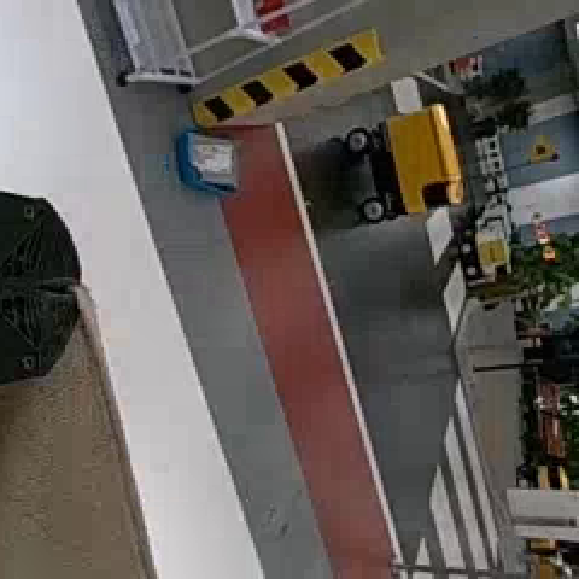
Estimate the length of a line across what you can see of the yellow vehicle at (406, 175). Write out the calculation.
Real span ≈ 70.4 cm
Opposite edges: (393, 120), (416, 214)
Span in pixels = √((416 - 393)² + (214 - 120)²) = 97 px
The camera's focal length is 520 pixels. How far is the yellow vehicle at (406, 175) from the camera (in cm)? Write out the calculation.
Distance = focal length × real span / span in pixels = 520 × 70.4 / 97 = 377.4 cm
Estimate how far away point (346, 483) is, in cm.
289.9
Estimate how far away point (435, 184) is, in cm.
374.8
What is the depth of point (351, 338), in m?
3.382
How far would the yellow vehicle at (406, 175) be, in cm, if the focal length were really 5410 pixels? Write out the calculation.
Distance = focal length × real span / span in pixels = 5410 × 70.4 / 97 = 3926.4 cm
